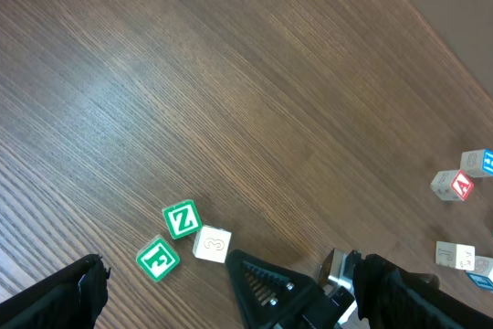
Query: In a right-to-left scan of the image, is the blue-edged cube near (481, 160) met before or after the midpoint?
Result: before
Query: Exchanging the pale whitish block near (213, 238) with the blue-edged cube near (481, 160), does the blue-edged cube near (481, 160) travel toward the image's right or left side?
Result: left
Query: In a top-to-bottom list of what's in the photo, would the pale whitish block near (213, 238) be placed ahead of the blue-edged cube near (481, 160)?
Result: no
